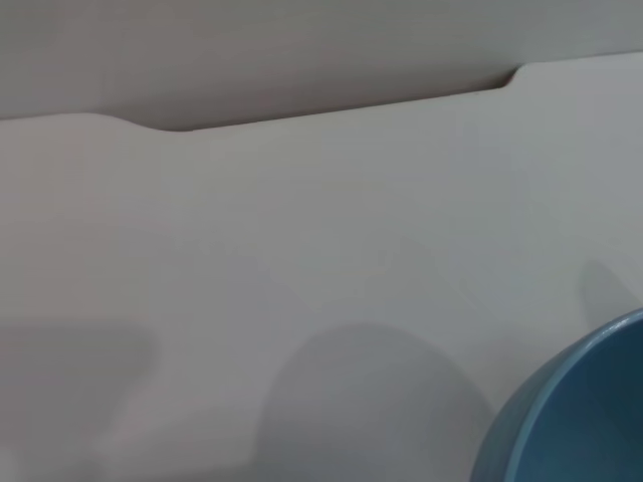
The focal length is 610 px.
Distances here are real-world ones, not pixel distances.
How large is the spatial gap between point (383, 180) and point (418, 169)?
33mm

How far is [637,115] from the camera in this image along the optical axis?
564 millimetres

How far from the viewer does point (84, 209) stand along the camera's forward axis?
0.34 m

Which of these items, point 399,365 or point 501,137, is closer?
point 399,365

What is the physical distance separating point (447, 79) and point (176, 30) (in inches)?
9.52

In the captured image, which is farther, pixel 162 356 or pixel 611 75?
pixel 611 75

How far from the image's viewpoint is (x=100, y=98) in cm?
39.0

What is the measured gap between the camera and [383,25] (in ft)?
1.40

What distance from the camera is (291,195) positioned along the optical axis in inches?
14.62

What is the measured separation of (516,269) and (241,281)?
187 millimetres

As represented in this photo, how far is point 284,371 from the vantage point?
30.8cm

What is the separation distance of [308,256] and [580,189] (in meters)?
0.25

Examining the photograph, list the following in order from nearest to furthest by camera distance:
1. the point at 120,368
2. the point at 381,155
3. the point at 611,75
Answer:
the point at 120,368 → the point at 381,155 → the point at 611,75

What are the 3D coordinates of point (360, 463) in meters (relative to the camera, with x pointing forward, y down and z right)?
(0.295, 0.106, 0.022)

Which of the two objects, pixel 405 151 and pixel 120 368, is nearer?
pixel 120 368

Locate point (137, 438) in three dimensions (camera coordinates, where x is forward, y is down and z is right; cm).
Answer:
(27.5, 8.7, -7.9)

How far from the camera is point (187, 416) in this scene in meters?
0.28

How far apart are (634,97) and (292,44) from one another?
35.8cm

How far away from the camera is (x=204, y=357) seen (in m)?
0.30

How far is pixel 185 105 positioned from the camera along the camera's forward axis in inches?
16.61

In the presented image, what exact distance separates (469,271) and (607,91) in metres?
0.30

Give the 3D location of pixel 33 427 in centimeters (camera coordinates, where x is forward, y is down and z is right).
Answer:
(27.0, 8.0, -12.3)

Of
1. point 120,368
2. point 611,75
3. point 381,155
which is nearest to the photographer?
point 120,368
